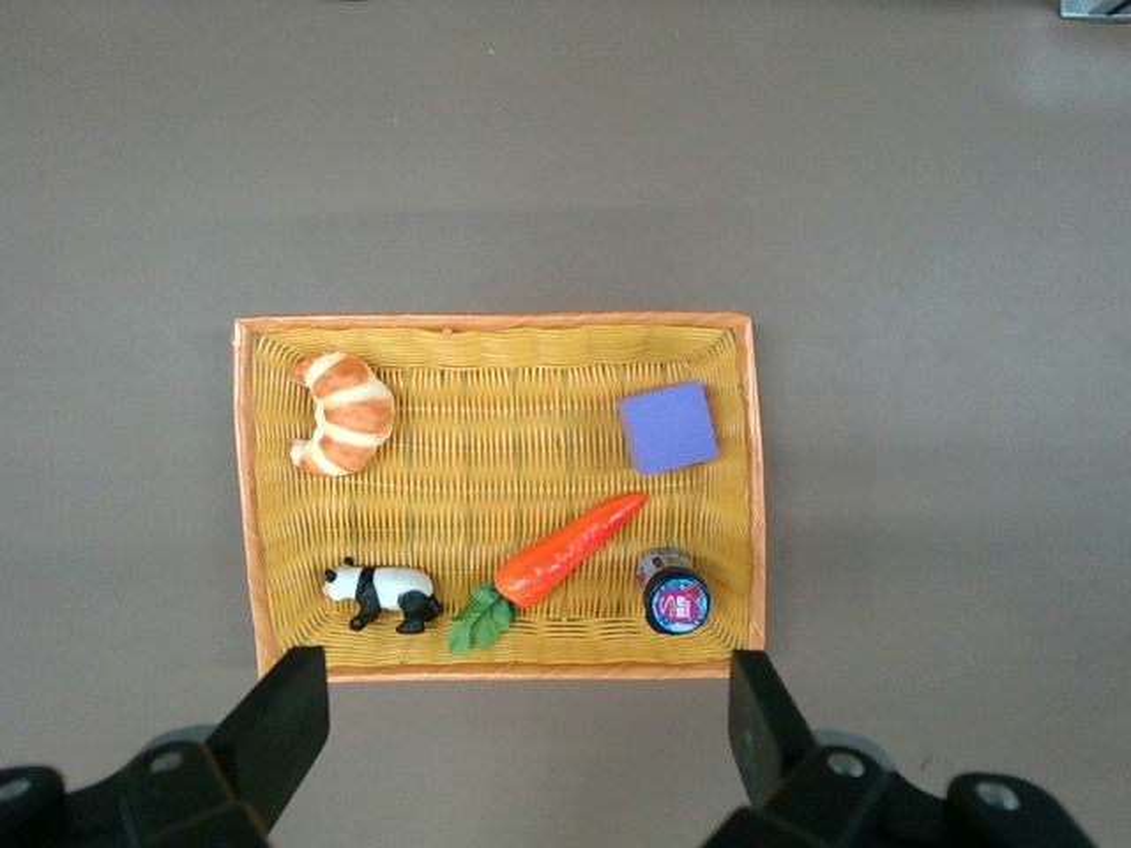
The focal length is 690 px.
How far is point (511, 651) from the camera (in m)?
0.552
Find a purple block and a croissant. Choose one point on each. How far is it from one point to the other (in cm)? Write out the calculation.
Purple block: at (665, 423), depth ≈ 51.9 cm
Croissant: at (356, 410), depth ≈ 52.9 cm
Difference across the image ≈ 23.8 cm
Depth difference = 52.9 - 51.9 = 1.0 cm
Total distance = √(difference across the image² + depth difference²) = √(23.8² + 1.0²) = 23.8 cm
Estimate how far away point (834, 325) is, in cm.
58.4
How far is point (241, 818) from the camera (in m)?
0.085
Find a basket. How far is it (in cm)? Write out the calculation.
Location: (504, 446)
Edges: (241, 499), (762, 493)
Size in pixels = √((762 - 241)² + (499 - 493)²) = 521 px
Real size ≈ 39.8 cm
Depth = focal length × real size / size in pixels = 690 × 39.8 / 521 = 52.7 cm
